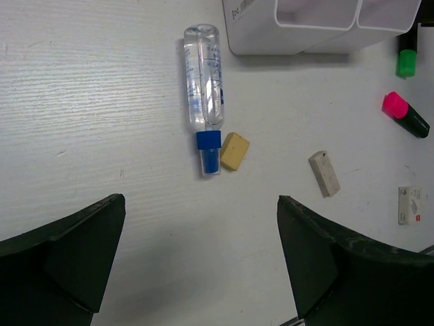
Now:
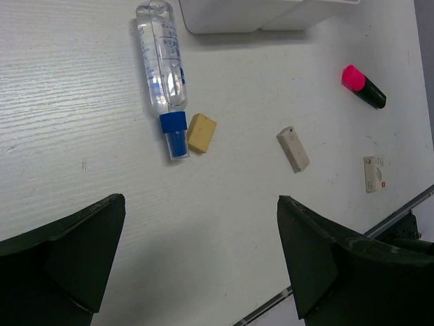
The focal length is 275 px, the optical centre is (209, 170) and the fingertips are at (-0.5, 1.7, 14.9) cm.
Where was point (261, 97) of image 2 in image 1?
[297, 119]
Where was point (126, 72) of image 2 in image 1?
[169, 88]
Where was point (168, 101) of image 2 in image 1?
[206, 120]
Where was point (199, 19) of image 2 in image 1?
[243, 42]
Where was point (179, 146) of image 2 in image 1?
[211, 163]
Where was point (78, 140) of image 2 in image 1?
[119, 150]
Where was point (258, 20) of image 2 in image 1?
[301, 45]
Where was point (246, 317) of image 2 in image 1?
out of view
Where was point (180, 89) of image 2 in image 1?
[218, 109]
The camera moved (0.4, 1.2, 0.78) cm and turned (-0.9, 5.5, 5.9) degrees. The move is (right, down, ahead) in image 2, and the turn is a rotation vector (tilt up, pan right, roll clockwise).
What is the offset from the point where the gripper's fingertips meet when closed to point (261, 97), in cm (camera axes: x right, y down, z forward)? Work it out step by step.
Same point in image 1: (297, 119)
Lens distortion: small
Corrected for the turn = (297, 119) rotated by (0.9, -5.5, -5.9) degrees = (263, 109)
Disparity in y = 109 - 97 = 12 px
Pixels from centre = 109 - 170 = -61 px
Depth = (focal length · move down - pixels from centre · move ahead) / disparity = (275 · 1.2 - (-61) · 0.78) / 12 = (330 - (-47.58)) / 12 = 377.58 / 12 = 31.5 cm
Right of the camera = (x - centre x) · depth / focal length = (261 - 209) · 31.5 / 275 = 6.0 cm
Down from the camera = (y - centre y) · depth / focal length = (97 - 170) · 31.5 / 275 = -8.4 cm
From the fingertips = (right, down, depth) - fingertips = (6.0, -8.4, 31.5) - (-0.5, 1.7, 14.9) = (6.5, -10.1, 16.6) cm
Between the fingers? no
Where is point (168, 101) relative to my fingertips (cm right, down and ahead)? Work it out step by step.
Same point in image 1: (206, 120)
Lens distortion: small
Corrected for the turn = (206, 120) rotated by (0.9, -5.5, -5.9) degrees = (174, 117)
Disparity in y = 117 - 101 = 16 px
Pixels from centre = 117 - 170 = -53 px
Depth = (focal length · move down - pixels from centre · move ahead) / disparity = (275 · 1.2 - (-53) · 0.78) / 16 = (330 - (-41.34)) / 16 = 371.34 / 16 = 23.2 cm
Right of the camera = (x - centre x) · depth / focal length = (168 - 209) · 23.2 / 275 = -3.5 cm
Down from the camera = (y - centre y) · depth / focal length = (101 - 170) · 23.2 / 275 = -5.8 cm
From the fingertips = (right, down, depth) - fingertips = (-3.5, -5.8, 23.2) - (-0.5, 1.7, 14.9) = (-3.0, -7.5, 8.3) cm
Between the fingers? no
